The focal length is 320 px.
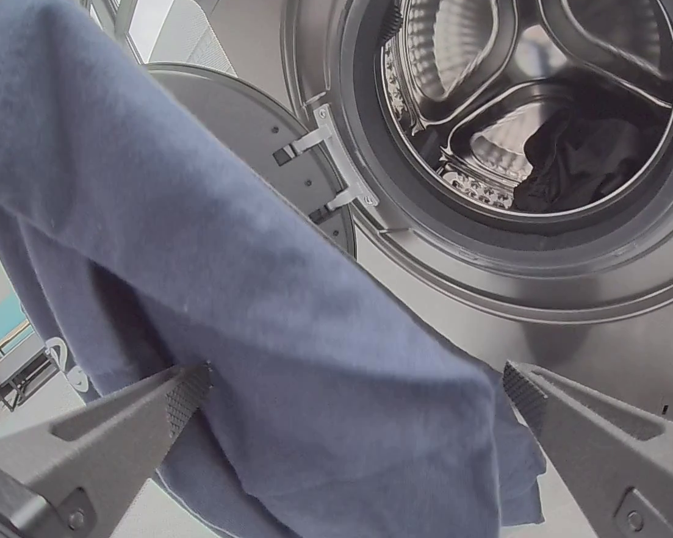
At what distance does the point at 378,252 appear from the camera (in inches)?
16.39

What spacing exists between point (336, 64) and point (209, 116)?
14.0 cm

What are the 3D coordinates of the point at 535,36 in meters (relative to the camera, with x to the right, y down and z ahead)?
(0.283, -0.315, 0.318)

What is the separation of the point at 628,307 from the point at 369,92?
340 mm

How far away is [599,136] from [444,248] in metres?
0.223

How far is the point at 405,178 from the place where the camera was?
13.52 inches

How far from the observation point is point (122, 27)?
5.820ft

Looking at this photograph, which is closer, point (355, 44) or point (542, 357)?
point (355, 44)

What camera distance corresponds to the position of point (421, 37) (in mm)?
405

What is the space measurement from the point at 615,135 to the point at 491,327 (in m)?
0.262

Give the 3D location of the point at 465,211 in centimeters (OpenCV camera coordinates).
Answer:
(15.1, -6.3, 34.9)

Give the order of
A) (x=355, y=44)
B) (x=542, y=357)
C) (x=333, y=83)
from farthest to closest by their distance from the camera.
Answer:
(x=542, y=357) → (x=333, y=83) → (x=355, y=44)

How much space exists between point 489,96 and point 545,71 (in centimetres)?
10.4

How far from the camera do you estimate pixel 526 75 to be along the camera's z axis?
1.214ft

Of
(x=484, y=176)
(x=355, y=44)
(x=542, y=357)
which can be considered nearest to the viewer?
(x=355, y=44)

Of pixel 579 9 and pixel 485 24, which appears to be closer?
pixel 579 9

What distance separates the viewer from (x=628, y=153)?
0.222 m

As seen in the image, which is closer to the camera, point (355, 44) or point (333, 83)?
point (355, 44)

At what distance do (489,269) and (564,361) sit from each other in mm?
154

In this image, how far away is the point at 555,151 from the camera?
0.325 metres

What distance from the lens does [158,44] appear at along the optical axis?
1637 mm

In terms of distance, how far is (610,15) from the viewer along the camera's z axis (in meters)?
0.245

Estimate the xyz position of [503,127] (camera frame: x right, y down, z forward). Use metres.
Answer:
(0.283, -0.230, 0.457)
